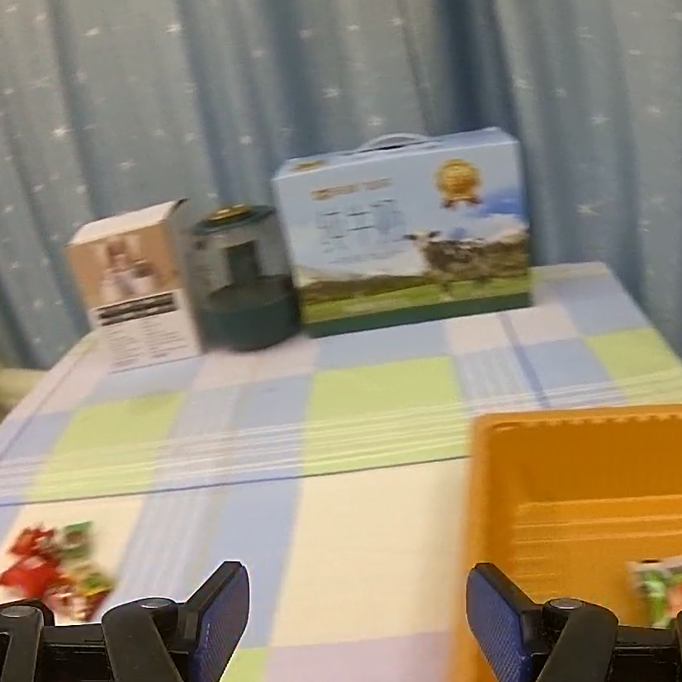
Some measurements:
- Select right or left: which side of the milk carton box at (409, 233) is the dark green jar on in the image?
1: right
2: left
- 2
- If you use the milk carton box at (409, 233) as a reference, is the small white box at (133, 286) on the left or the right in the photo?
1: left
2: right
- 1
- Horizontally speaking, does the orange tray at (632, 452) need to move left or right to be in the middle of the image?
1: right
2: left
- 2
- Is the milk carton box at (409, 233) over 20 cm across?
1: Yes
2: No
- 1
- Toward the orange tray at (632, 452), does the dark green jar need to move up or down in the image?
1: up
2: down
- 2
- Imagine the robot picked up the orange tray at (632, 452) and placed it at the small white box at (133, 286). Would it have moved the object closer to the camera or farther from the camera?
1: farther
2: closer
- 1
- If the gripper picked up the milk carton box at (409, 233), would it bring it closer to the camera or farther from the camera to place it at the orange tray at (632, 452)?
1: farther
2: closer
- 2
